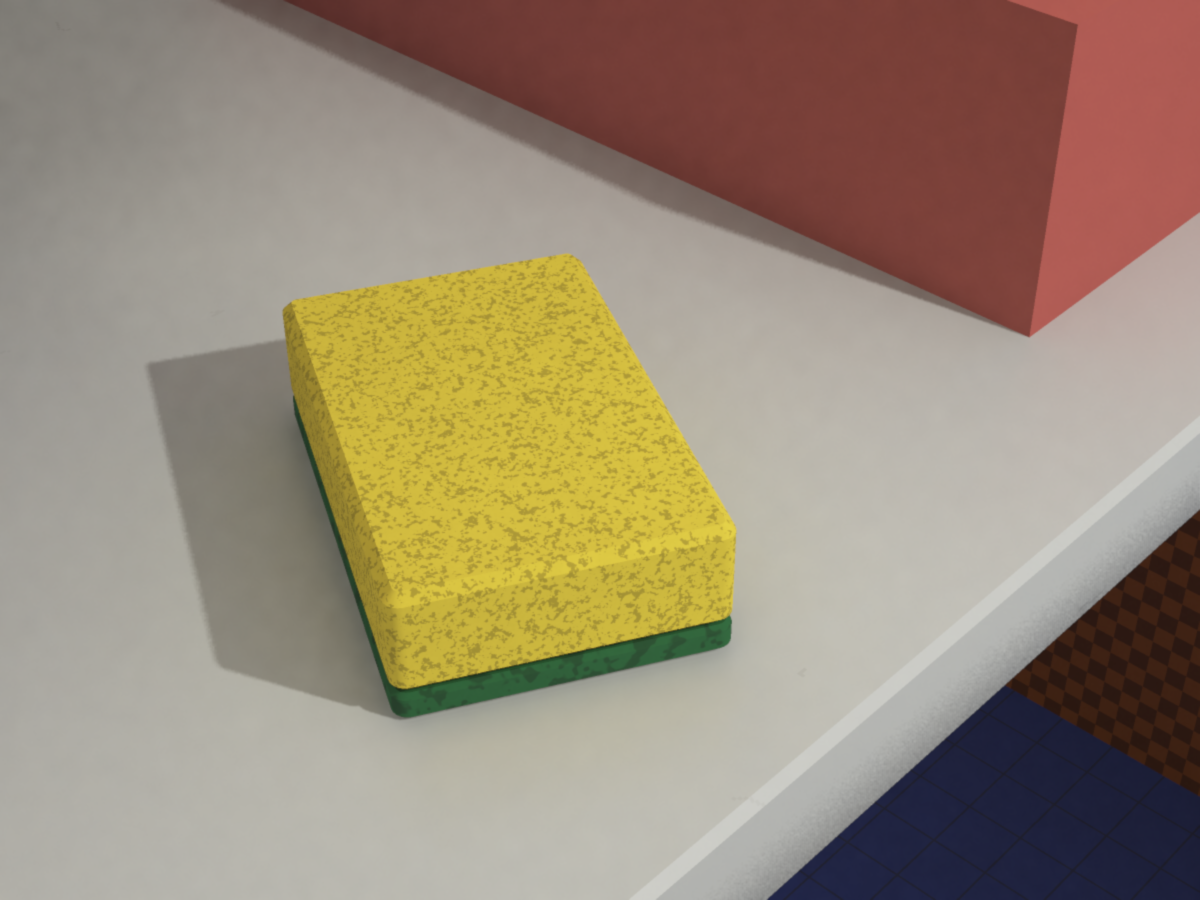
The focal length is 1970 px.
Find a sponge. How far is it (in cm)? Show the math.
Location: (504, 484)
Edge pixels: (327, 514), (681, 435)
Apparent span = √((681 - 327)² + (514 - 435)²) = 363 px
True span ≈ 6.9 cm
Distance from the camera = focal length · true span / apparent span = 1970 · 6.9 / 363 = 37.4 cm
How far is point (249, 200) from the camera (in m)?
0.49
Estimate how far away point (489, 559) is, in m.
0.33
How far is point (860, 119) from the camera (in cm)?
44.3
